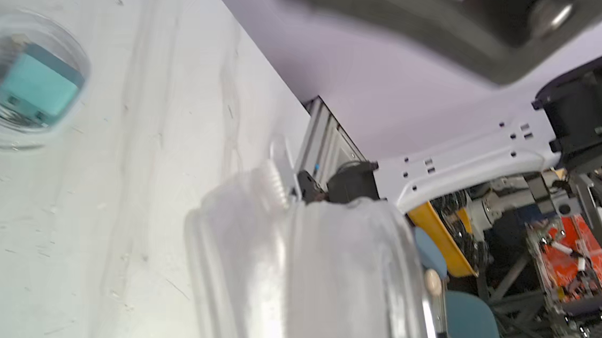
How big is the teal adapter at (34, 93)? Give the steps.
True size ≈ 5.5 cm
Edges: (20, 116), (58, 58)
Apparent size = √((58 - 20)² + (116 - 58)²) = 69 px
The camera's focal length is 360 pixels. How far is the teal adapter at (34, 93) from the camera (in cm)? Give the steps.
Depth = focal length × true size / apparent size = 360 × 5.5 / 69 = 28.7 cm
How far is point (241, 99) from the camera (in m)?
0.54
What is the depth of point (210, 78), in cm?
49.4
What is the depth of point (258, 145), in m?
0.53
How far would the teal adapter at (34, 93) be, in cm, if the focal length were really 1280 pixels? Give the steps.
Depth = focal length × true size / apparent size = 1280 × 5.5 / 69 = 102.0 cm
